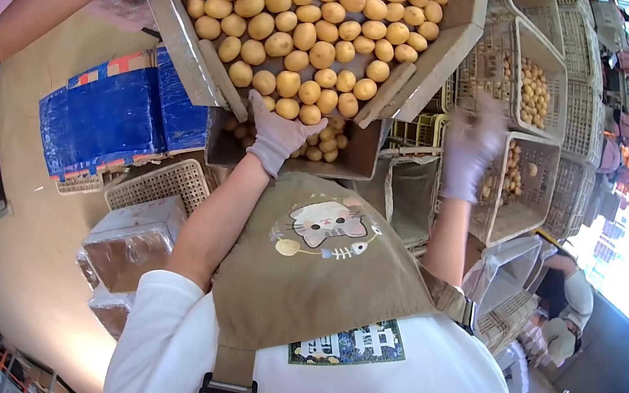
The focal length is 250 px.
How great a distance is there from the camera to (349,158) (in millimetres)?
726

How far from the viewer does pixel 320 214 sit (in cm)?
32.4

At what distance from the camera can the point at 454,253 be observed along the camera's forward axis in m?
0.349

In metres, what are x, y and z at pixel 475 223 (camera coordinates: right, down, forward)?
(0.517, 0.089, 0.683)

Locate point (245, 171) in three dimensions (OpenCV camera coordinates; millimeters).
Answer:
(-103, -36, 365)

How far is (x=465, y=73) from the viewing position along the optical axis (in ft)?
2.344

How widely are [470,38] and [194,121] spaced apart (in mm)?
785

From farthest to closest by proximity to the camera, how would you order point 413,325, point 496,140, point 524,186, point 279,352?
point 524,186 → point 496,140 → point 413,325 → point 279,352

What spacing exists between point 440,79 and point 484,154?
0.527 feet

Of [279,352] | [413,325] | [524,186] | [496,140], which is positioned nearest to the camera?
[279,352]

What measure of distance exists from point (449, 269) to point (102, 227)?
105.3cm

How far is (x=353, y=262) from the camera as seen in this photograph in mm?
249

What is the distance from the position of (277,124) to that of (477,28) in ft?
1.407

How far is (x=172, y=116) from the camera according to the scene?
28.08 inches

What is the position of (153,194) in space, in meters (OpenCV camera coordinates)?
(-0.700, -0.004, 0.935)

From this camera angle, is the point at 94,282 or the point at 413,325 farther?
the point at 94,282

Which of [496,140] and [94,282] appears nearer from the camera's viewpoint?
[496,140]

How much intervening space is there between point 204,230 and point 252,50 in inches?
11.94

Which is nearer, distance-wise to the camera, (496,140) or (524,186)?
(496,140)

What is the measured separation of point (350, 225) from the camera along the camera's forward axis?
30.1 centimetres

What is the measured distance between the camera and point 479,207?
67.5cm

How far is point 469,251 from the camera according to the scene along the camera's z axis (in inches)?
30.38

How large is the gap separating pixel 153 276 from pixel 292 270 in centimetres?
15.3
